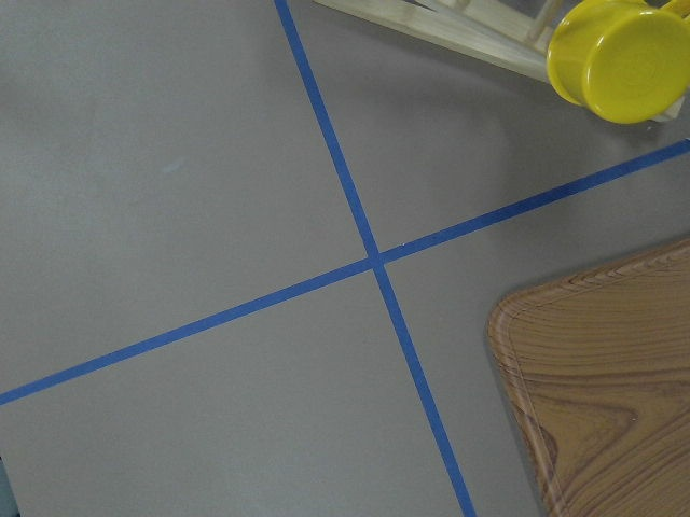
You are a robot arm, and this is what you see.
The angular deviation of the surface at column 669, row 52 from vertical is 60°.
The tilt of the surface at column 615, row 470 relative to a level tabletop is 1°.
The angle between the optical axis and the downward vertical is 8°.
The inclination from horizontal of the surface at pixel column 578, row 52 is 81°.
